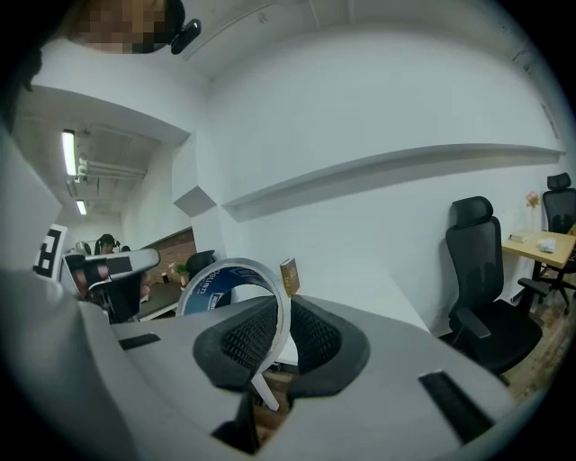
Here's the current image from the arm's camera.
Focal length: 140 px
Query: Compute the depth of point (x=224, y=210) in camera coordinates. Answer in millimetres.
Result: 1004 millimetres.
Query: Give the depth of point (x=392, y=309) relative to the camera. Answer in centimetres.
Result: 46.9 centimetres.
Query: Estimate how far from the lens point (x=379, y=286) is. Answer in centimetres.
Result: 67.9 centimetres.
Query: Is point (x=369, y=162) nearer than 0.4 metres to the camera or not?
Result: No.
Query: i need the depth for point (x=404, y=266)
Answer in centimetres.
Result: 69.1 centimetres.
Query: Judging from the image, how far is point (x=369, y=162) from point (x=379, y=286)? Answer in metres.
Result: 0.736 metres.
